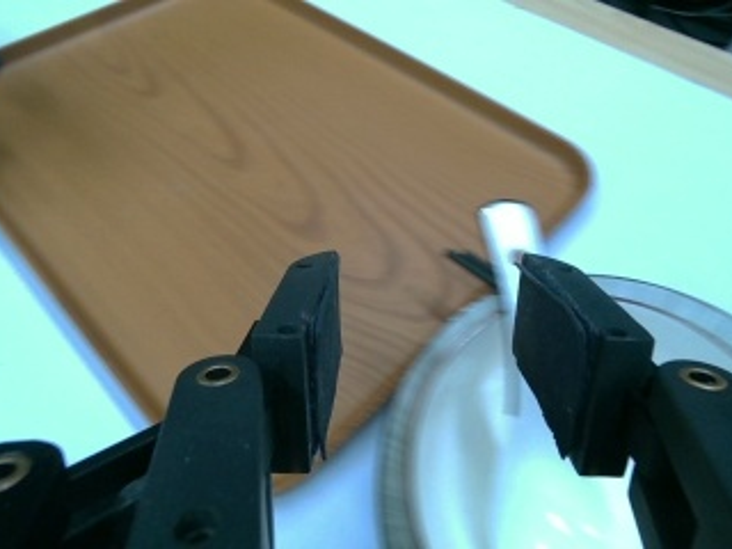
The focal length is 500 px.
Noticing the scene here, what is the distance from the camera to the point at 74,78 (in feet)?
1.18

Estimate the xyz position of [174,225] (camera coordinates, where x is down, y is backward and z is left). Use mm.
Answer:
(-27, -280, 106)

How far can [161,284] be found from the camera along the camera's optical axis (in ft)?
0.84

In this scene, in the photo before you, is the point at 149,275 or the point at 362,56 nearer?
the point at 149,275

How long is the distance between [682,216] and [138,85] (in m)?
0.36

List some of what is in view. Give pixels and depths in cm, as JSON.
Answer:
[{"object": "white spoon-like utensil", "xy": [506, 245], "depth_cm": 15.9}]

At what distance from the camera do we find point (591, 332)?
7.2 cm

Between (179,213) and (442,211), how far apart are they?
0.15m

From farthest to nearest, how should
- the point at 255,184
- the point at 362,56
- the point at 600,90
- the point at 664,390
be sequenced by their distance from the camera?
the point at 362,56 > the point at 600,90 > the point at 255,184 > the point at 664,390

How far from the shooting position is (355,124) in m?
0.32

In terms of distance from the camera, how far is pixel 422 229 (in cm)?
27.1

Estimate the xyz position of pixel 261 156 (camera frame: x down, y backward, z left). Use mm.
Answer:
(-72, -308, 63)

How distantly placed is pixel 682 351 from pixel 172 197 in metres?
0.27

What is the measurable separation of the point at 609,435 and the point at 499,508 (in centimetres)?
10.1

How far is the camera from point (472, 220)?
273 millimetres

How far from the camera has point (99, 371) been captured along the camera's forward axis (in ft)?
0.76

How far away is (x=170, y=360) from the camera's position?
0.23 meters

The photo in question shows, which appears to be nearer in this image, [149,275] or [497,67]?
[149,275]
